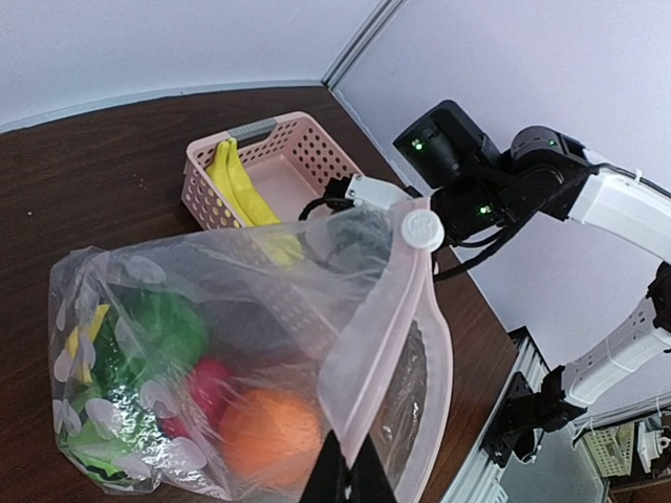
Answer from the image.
Input: Looking at this photo, is the spot at pixel (601, 475) or the spot at pixel (332, 189) farther from where the picture was taken?
Output: spot at pixel (601, 475)
Input: How far away does the spot at pixel (288, 63) sit from the point where this was shot (mm)? No need to be exact. Number only.
Output: 609
Input: Say the depth of the spot at pixel (244, 14). [mm] No need to be exact. Number only.
Output: 433
